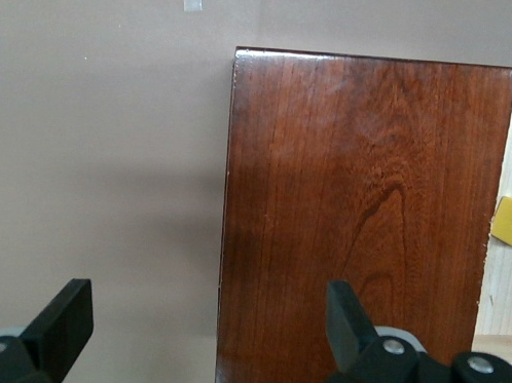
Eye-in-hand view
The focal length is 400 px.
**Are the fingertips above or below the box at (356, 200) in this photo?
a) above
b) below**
b

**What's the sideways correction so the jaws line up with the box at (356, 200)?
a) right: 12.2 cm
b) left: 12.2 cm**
a

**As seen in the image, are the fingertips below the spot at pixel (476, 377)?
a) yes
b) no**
b

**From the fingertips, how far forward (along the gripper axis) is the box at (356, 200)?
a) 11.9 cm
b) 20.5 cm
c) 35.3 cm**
b

